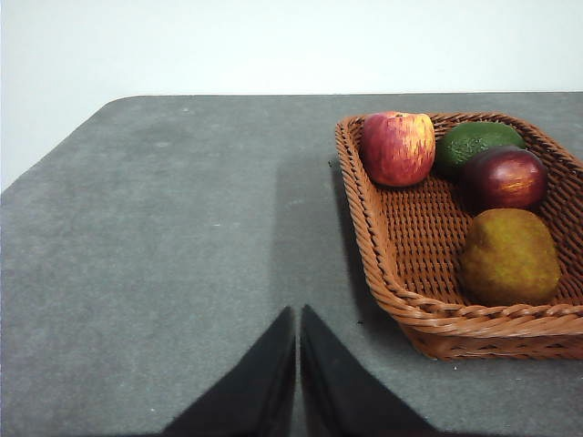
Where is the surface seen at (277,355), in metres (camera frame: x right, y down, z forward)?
(-0.005, 0.030, 0.092)

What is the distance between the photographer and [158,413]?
8.72 inches

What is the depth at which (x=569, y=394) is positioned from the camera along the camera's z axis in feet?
0.759

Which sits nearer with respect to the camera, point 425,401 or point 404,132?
point 425,401

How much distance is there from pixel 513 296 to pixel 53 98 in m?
0.731

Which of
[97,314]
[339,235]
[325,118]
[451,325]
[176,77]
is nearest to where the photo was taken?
[451,325]

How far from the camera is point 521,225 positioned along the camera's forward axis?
10.25 inches

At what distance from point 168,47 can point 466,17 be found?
46.7 centimetres

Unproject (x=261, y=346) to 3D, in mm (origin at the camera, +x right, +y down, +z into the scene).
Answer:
(-9, 30, 96)

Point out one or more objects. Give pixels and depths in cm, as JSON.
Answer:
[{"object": "ochre fruit", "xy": [509, 256], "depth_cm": 24.7}]

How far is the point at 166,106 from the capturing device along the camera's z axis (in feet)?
2.151

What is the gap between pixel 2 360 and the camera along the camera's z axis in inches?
9.80

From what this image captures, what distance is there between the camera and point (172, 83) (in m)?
0.681

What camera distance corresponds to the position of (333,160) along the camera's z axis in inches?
19.18

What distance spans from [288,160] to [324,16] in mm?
289

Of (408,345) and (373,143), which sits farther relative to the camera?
(373,143)

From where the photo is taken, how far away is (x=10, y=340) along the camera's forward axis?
262 mm

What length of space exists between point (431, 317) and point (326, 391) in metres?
0.137
